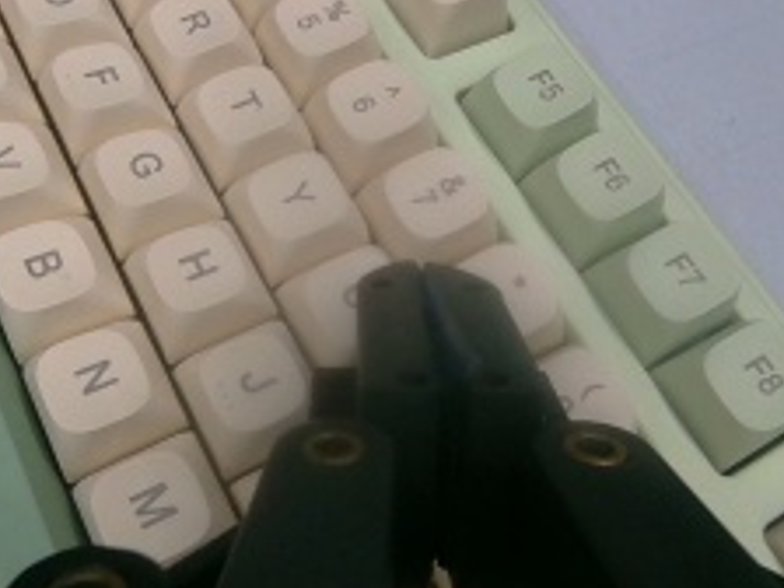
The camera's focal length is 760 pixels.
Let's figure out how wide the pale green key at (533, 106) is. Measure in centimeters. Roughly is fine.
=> 2 centimeters.
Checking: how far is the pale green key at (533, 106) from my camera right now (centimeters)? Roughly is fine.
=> 13 centimeters.
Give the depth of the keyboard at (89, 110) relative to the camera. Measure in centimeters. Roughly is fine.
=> 12 centimeters.
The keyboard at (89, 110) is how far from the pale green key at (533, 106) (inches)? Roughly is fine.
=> 3 inches.
